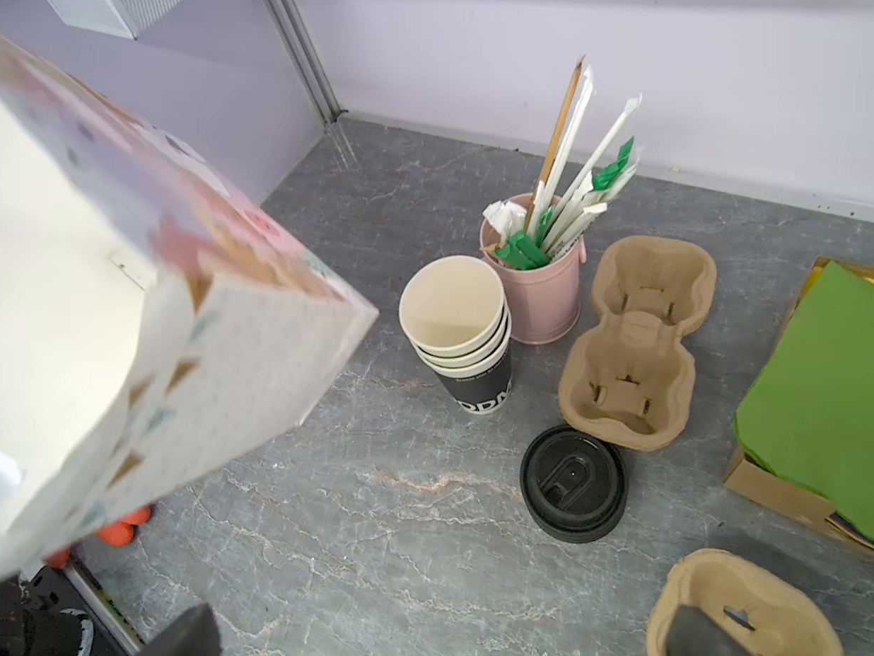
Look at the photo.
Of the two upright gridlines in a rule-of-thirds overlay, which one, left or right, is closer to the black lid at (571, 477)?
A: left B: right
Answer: B
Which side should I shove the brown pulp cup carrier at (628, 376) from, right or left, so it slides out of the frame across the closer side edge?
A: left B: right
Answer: A
